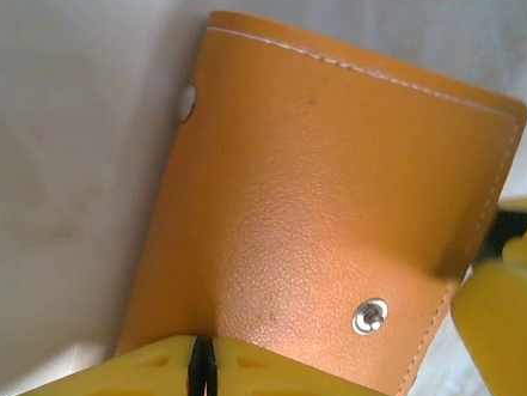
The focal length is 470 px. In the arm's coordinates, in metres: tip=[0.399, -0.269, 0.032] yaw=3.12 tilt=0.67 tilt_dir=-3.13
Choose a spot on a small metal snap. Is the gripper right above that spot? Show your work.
Small metal snap: pixel (369, 317)
Where the gripper would land: (159, 317)
Offset right in the image ≈ 0.033 m
Offset up in the image ≈ 0.005 m
Image right, in the arm's axes = (cos(yaw), sin(yaw)) = (cos(3.12), sin(3.12)) = (-1.000, 0.022)
Image up, in the arm's axes = (-sin(yaw), cos(yaw)) = (-0.022, -1.000)
Move = offset right × image right + offset up × image up = 0.033 × (-1.000, 0.022) + 0.005 × (-0.022, -1.000) = (-0.033, -0.004) m
Target = tip + move = (0.399, -0.269) + (-0.033, -0.004) = (0.366, -0.273) m
Distance to move = √((-0.033)² + (-0.004)²) = 0.033 m
Lined up (within 0.02 m)? 0.033 ≥ 0.02, so no
